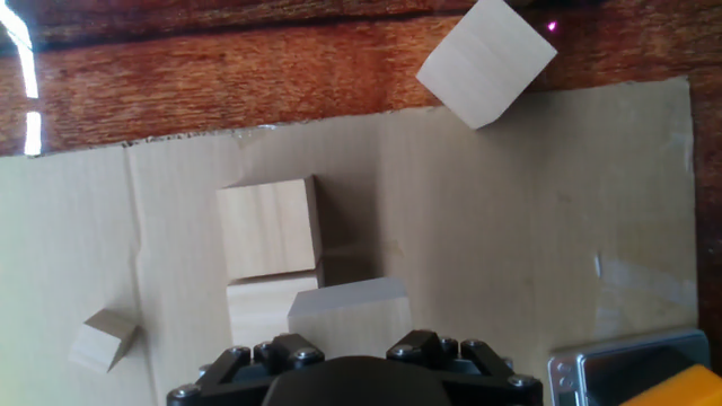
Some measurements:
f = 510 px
Taking depth into account, what's the distance between the surface at (662, 186) and the surface at (626, 200)? 3.0 cm.
Say how far the surface at (698, 76) is from the surface at (447, 224). 22.5 cm.
Depth of the surface at (447, 224) from the viewer? 39.8 cm.
Check whether the distance from the camera to the surface at (695, 213) exceeds 100 cm. (Y/N) N.
What's the 3D distance the surface at (551, 184) to the surface at (695, 213)? 12.1 cm.
What's the z-distance of the surface at (551, 184) from the camera? 39.7 cm.
Give the depth of the surface at (662, 186) relative to the camera. 40.0 cm.
